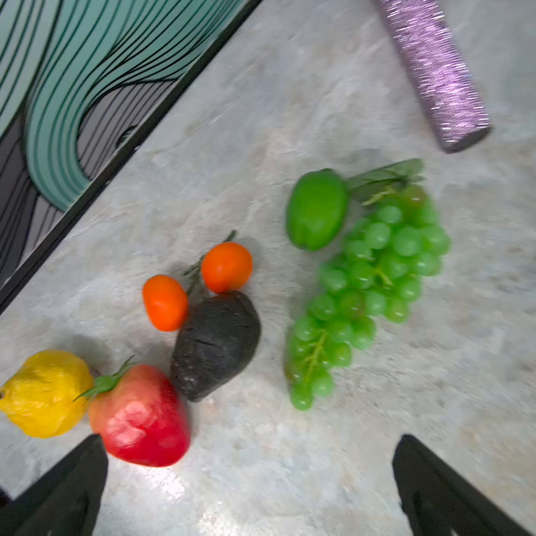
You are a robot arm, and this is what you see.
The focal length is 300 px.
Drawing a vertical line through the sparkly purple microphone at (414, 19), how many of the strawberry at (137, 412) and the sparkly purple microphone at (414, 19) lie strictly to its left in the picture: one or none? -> one
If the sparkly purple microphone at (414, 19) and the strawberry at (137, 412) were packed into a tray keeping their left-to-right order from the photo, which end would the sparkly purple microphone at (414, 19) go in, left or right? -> right
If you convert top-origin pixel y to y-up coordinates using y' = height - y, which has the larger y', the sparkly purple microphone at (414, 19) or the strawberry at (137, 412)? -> the sparkly purple microphone
